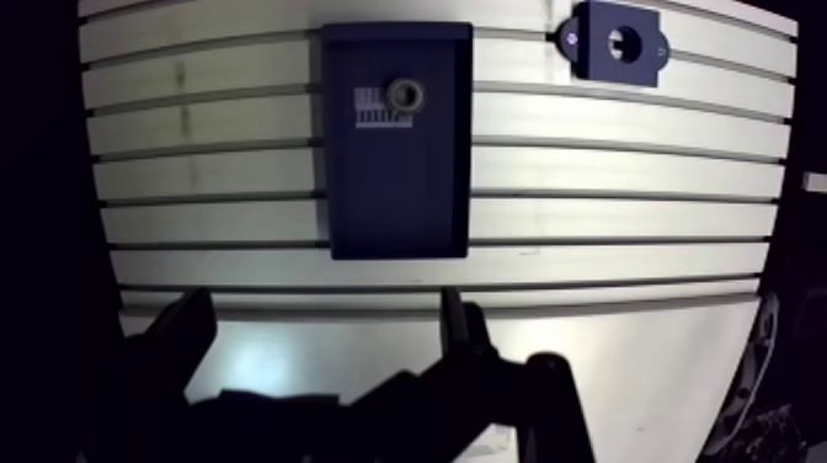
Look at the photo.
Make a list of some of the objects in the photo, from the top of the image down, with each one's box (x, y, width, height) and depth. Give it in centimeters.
dark blue block with hole: [556, 1, 113, 85], 36.6 cm
dark blue block with hole: [321, 22, 152, 238], 39.9 cm
metal ring: [386, 79, 39, 36], 40.0 cm

